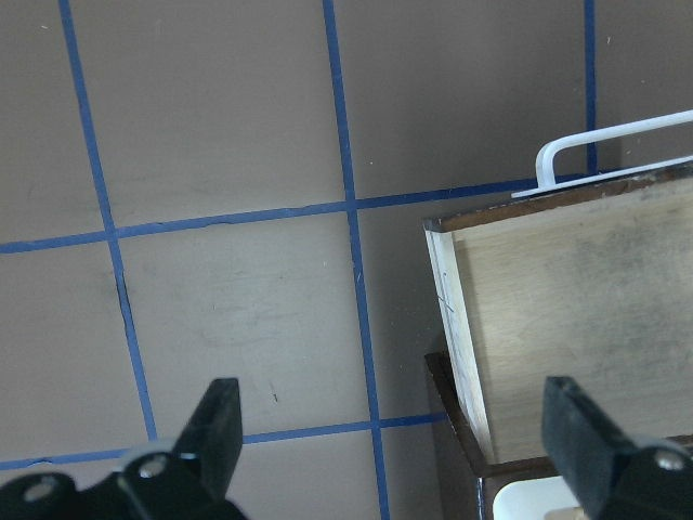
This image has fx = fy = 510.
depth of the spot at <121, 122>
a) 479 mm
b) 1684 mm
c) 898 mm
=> a
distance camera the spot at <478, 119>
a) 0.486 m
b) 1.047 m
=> a
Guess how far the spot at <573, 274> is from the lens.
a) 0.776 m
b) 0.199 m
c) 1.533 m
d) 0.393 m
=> d
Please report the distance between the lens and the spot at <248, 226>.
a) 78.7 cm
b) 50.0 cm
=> b
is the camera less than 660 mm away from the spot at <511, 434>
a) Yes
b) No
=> a
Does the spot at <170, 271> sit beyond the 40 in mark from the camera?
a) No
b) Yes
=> a
